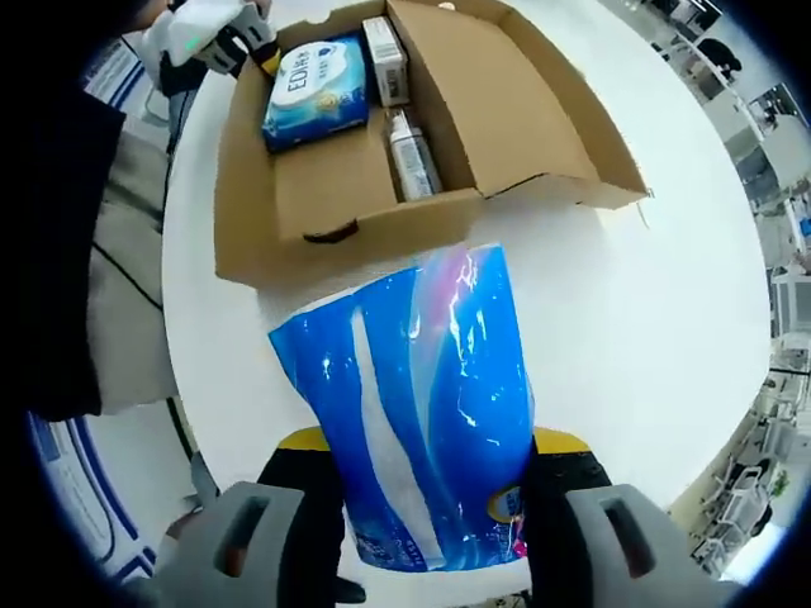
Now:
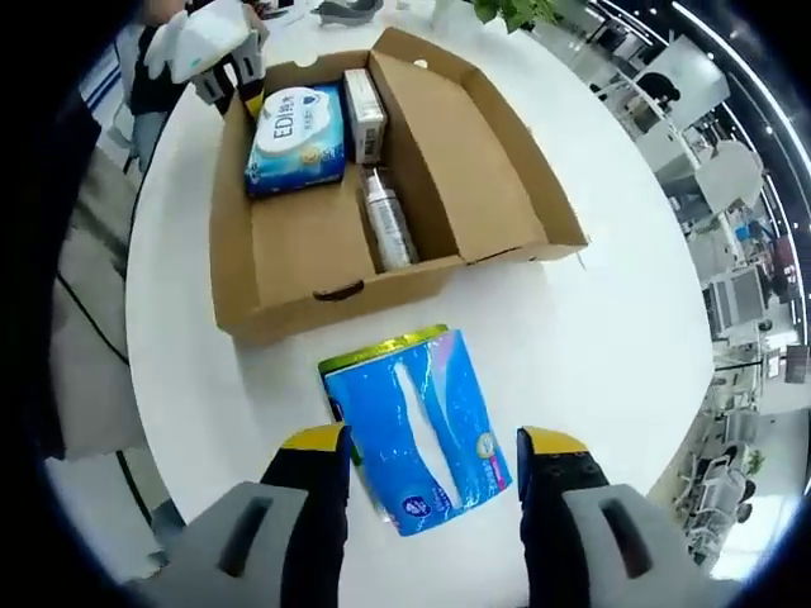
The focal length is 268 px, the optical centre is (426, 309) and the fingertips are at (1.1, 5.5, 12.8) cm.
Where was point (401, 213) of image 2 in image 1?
[427, 150]
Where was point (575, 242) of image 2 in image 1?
[633, 188]
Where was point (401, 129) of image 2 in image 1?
[419, 66]
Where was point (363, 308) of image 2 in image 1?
[374, 254]
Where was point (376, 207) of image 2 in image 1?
[399, 146]
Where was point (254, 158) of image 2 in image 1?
[270, 113]
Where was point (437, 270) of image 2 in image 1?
[447, 205]
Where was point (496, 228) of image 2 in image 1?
[524, 159]
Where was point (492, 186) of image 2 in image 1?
[530, 120]
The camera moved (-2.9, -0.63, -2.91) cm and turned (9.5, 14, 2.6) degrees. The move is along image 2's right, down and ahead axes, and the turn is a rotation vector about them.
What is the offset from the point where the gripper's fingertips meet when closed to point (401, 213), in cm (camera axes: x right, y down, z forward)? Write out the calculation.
Same point in image 1: (427, 150)
Lens distortion: noticeable, but triangulation still works here
Corrected for the turn = (427, 150) rotated by (-9.5, -14, -2.6) degrees = (357, 203)
Parallax in x = 357 - 401 = -44 px
Pixels from centre = 357 - 426 = -69 px
Depth = (focal length * move right - pixels from centre * move ahead) / parallax = (268 * (-2.9) - (-69) * (-2.91)) / (-44) = (-777.2 - 200.79) / (-44) = -977.99 / (-44) = 22.2 cm
Right of the camera: about -2.2 cm
Down from the camera: about -8.4 cm
From the fingertips = (right, down, depth) - fingertips = (-2.2, -8.4, 22.2) - (1.1, 5.5, 12.8) = (-3.3, -13.9, 9.4) cm
Would the fingertips close on that exact spot? no
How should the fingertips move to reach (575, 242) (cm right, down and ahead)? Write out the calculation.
Same point in image 1: (633, 188)
Lens distortion: too large to triangulate
Estimated depth: about 23.5 cm
Right of the camera: about 15.1 cm
Down from the camera: about -6.8 cm
From the fingertips = (right, down, depth) - fingertips = (15.1, -6.8, 23.5) - (1.1, 5.5, 12.8) = (14.0, -12.3, 10.7) cm
Would the fingertips close on that exact spot? no
